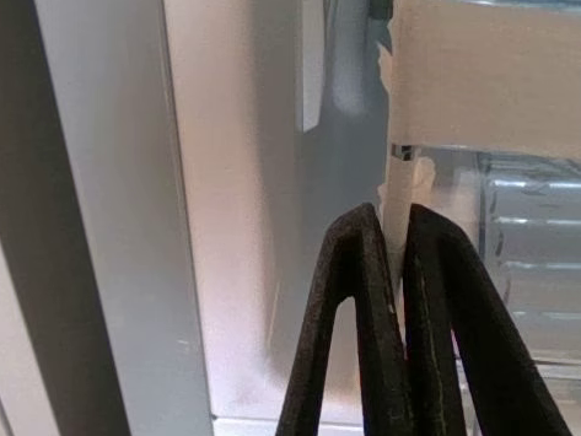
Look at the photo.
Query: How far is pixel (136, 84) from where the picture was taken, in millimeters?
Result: 221 mm
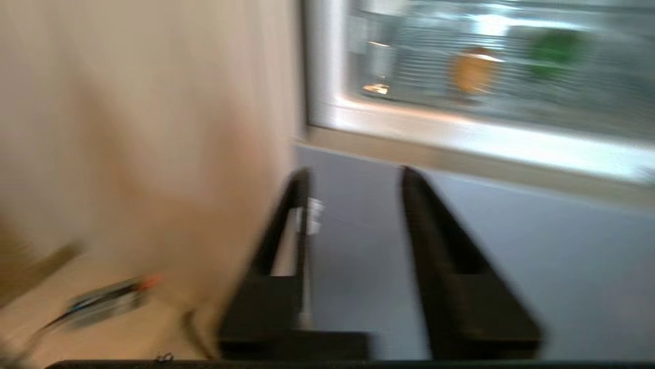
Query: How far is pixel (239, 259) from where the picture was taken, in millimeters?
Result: 953 mm
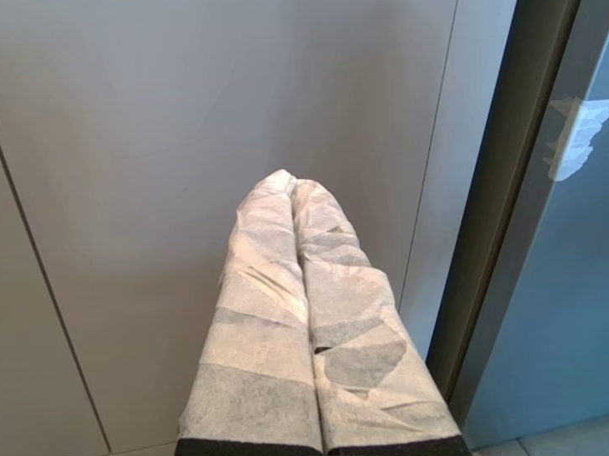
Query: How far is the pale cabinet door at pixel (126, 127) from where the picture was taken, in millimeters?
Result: 505 mm
